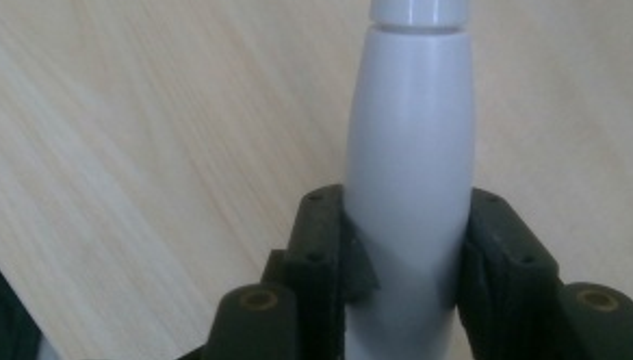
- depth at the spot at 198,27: 15.0cm
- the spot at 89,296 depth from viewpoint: 15.9cm
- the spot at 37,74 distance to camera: 15.5cm
